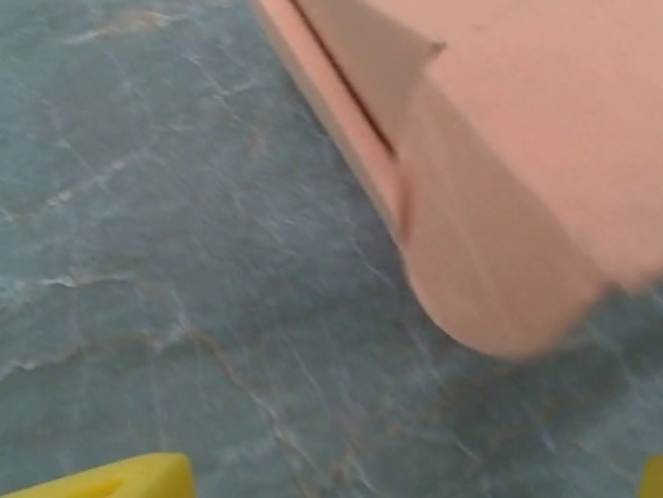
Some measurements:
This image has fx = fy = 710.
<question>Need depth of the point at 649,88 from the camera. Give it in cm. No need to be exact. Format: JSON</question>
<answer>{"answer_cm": 7}</answer>
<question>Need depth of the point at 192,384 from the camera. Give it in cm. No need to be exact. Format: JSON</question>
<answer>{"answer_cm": 17}</answer>
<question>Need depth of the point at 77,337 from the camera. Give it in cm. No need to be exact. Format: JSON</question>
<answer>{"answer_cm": 18}</answer>
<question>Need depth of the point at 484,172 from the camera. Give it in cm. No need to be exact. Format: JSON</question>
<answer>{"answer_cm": 8}</answer>
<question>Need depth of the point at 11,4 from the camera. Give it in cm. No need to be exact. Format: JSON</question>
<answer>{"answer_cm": 23}</answer>
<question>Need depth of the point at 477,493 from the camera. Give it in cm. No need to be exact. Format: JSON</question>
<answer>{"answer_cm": 15}</answer>
